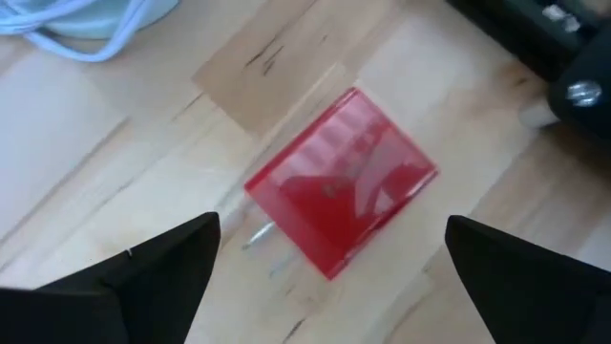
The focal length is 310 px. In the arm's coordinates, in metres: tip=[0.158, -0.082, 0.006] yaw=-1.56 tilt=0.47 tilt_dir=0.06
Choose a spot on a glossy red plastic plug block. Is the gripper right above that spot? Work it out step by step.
Glossy red plastic plug block: pixel (350, 171)
Spot straight below the gripper: (335, 226)
Error right in the image ~ 0.006 m
Error up in the image ~ 0.019 m
Image right, in the arm's axes = (cos(yaw), sin(yaw)) = (cos(-1.56), sin(-1.56)) = (0.011, -1.000)
Image up, in the arm's axes = (-sin(yaw), cos(yaw)) = (1.000, 0.011)
Move = error right * image right + error up * image up = 0.006 * (0.011, -1.000) + 0.019 * (1.000, 0.011) = (0.019, -0.006) m
Goal = tip + move = (0.158, -0.082) + (0.019, -0.006) = (0.177, -0.088) m
Length of the move = sqrt(0.019**2 + (-0.006)**2) = 0.01992 m
Lined up (within 0.02 m)? 0.01992 < 0.02, so yes
